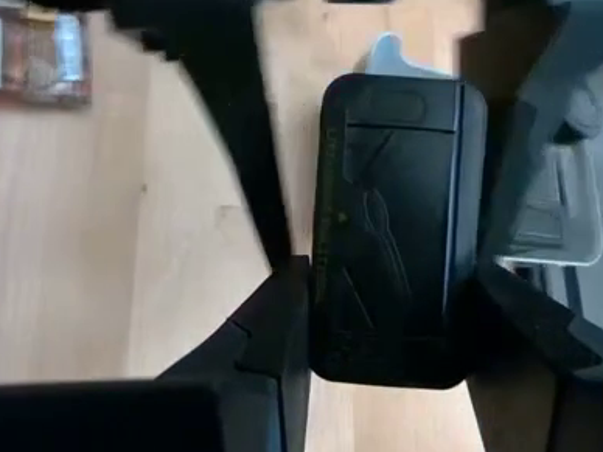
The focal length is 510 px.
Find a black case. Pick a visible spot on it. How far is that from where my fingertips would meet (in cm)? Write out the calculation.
Where the fingertips would meet: pixel (381, 274), depth ≈ 10.9 cm
Black case: pixel (390, 171), depth ≈ 9.1 cm
Forward = object depth − fingertip depth = 9.1 − 10.9 = -1.8 cm
Right of the fingertips ≈ 0.0 cm
Down from the fingertips ≈ -2.2 cm
Straight-line distance = √(forward² + right² + down²) = √((-1.8)² + 0.0² + (-2.2)²) = 2.8 cm
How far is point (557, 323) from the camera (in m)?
0.073
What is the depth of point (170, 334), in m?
0.289
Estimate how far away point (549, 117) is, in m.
0.122
